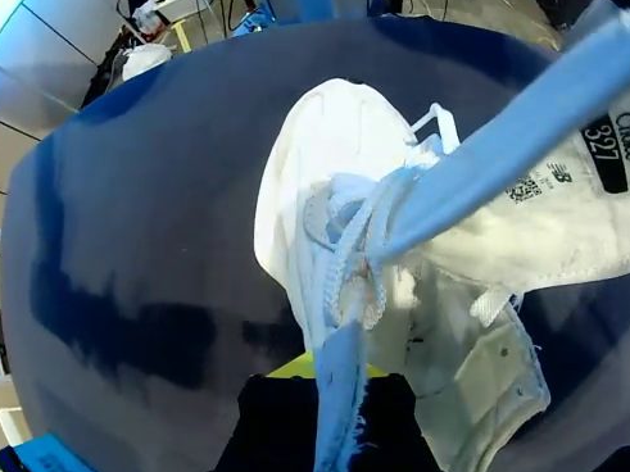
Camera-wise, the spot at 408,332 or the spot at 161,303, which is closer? spot at 408,332
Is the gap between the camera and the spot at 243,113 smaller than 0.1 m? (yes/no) no
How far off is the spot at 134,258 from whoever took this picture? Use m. 0.228
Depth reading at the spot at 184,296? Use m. 0.212
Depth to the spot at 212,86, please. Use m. 0.242
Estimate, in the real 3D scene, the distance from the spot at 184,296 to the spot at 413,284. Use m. 0.185
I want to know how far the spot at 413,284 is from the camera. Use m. 0.160
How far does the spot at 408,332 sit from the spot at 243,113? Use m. 0.228
